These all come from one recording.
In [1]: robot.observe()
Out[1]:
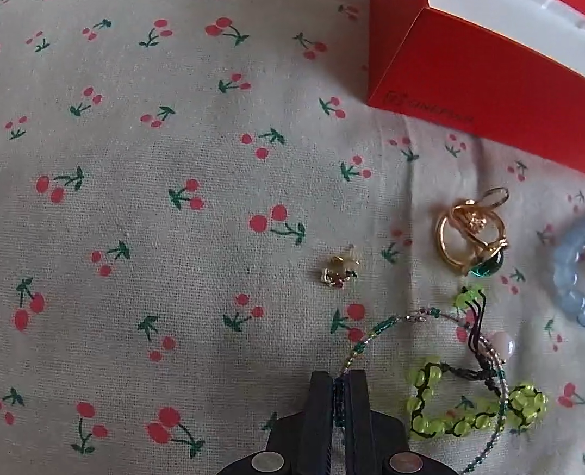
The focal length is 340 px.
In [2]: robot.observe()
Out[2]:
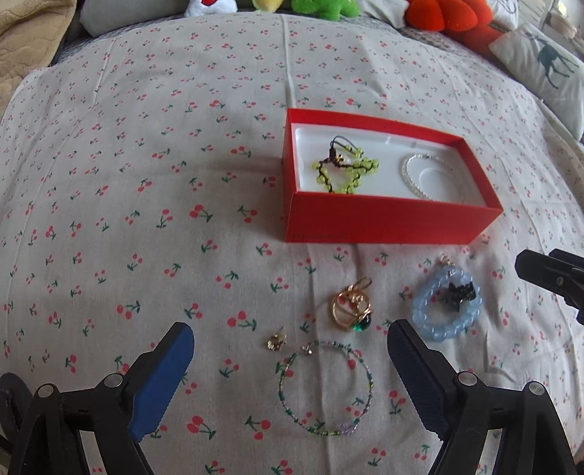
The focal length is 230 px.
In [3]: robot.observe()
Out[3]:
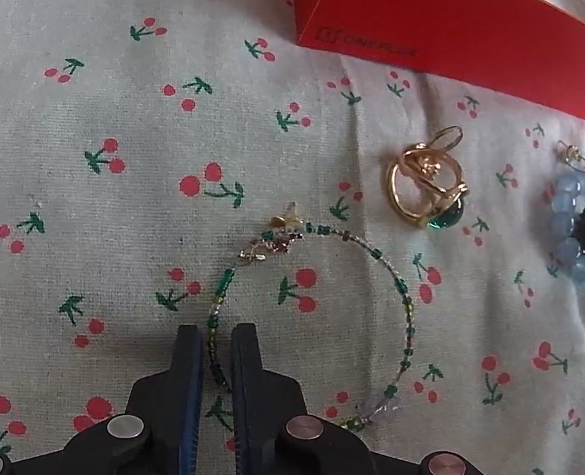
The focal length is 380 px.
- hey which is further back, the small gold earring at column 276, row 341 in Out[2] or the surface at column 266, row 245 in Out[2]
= surface at column 266, row 245 in Out[2]
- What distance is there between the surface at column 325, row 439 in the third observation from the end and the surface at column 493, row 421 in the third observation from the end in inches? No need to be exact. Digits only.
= 3
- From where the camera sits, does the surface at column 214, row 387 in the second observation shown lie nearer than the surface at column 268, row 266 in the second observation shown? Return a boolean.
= True
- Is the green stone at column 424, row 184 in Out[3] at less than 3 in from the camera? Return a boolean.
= False
